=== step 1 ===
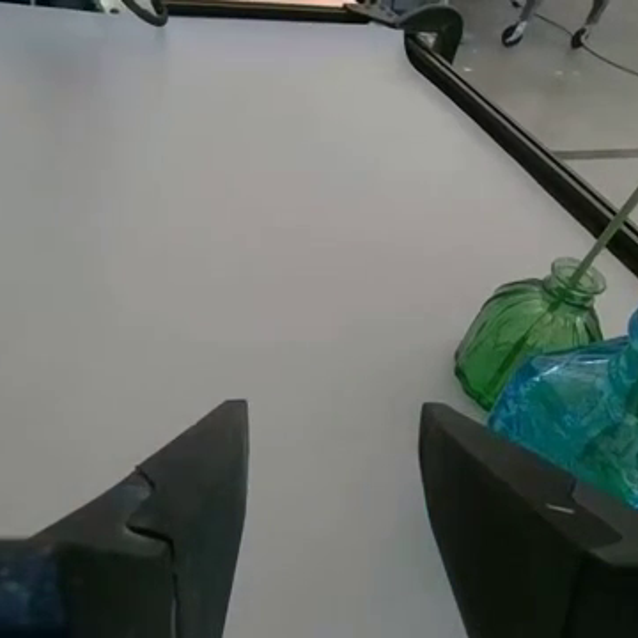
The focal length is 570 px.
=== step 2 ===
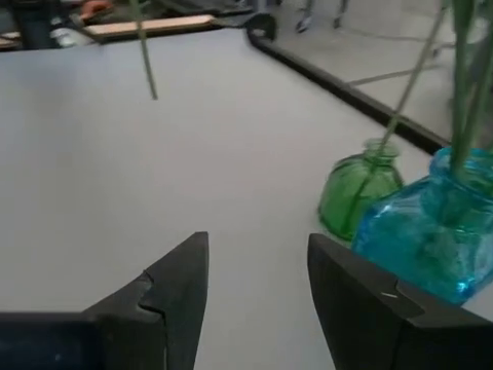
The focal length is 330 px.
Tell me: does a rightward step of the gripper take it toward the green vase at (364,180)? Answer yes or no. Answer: Yes
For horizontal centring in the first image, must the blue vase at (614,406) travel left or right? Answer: Left
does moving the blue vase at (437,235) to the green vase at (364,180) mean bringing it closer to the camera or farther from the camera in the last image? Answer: Farther
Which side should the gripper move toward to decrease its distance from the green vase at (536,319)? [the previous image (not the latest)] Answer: Right
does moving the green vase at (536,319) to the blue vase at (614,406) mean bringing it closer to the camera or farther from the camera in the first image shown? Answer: Closer
